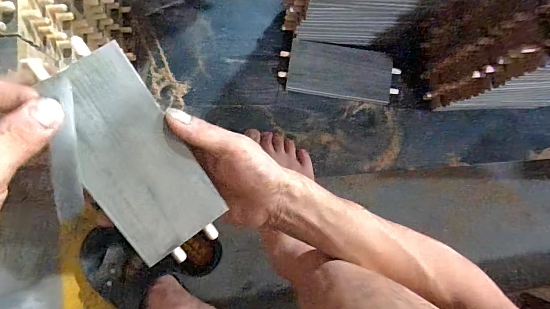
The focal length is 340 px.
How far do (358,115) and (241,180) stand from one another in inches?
12.16

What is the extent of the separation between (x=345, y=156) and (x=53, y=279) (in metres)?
0.56

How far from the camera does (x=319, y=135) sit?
0.52m

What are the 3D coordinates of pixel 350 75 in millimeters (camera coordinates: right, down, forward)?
(113, -121, 523)

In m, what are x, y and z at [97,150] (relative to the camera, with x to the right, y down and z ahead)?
(-0.127, -0.003, 0.232)

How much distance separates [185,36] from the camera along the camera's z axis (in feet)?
1.68

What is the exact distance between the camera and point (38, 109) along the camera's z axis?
7.67 inches

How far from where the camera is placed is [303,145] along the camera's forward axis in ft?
1.69

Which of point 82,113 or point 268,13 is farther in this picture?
point 268,13

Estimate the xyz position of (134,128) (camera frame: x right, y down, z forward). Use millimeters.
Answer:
(-104, -19, 241)

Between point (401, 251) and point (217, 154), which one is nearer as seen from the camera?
point (217, 154)

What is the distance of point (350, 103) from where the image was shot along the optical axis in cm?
52.8

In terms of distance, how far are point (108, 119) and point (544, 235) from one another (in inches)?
31.77

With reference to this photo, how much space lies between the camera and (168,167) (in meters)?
0.25

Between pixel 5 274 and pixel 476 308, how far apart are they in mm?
690

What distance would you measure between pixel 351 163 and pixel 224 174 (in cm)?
29.4

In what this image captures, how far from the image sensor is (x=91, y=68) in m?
0.22

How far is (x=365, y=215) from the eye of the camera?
315 mm

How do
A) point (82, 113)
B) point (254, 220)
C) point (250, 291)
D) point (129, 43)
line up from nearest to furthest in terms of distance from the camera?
1. point (82, 113)
2. point (254, 220)
3. point (129, 43)
4. point (250, 291)

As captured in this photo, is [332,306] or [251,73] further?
[251,73]

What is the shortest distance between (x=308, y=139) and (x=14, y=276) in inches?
21.99

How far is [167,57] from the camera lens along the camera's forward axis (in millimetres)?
503

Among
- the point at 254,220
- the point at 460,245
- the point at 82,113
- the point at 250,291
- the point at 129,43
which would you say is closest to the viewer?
the point at 82,113
